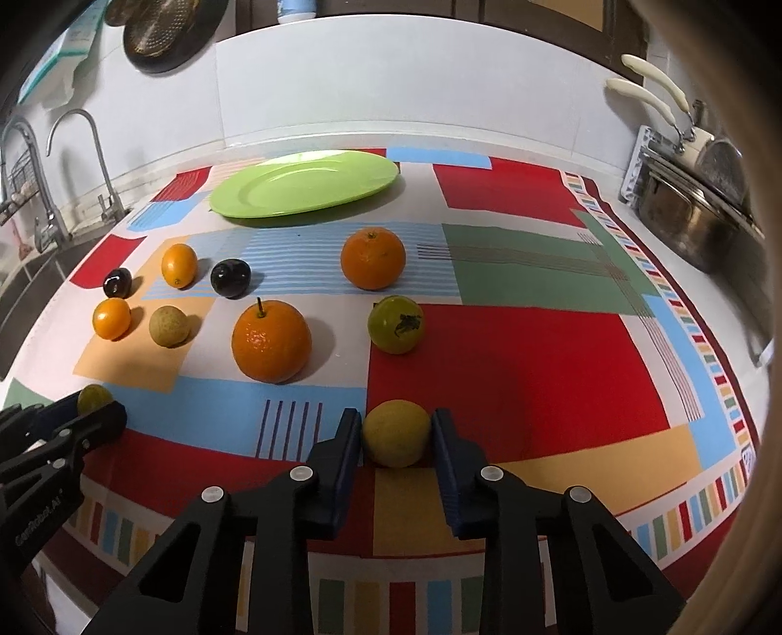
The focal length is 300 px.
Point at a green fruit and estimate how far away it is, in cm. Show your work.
Location: (396, 324)
Endpoints: (395, 295), (395, 354)
Size in pixels = 354 - 295 = 59 px
True size ~ 3.0 cm
Distance = focal length * true size / size in pixels = 300 * 3.0 / 59 = 15.3 cm
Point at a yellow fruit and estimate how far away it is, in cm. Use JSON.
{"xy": [396, 433], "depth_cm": 10.6}
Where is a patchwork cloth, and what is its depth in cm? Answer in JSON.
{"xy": [513, 371], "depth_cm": 15.4}
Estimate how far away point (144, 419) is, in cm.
12.0
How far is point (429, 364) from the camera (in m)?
0.156
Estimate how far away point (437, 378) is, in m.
0.150
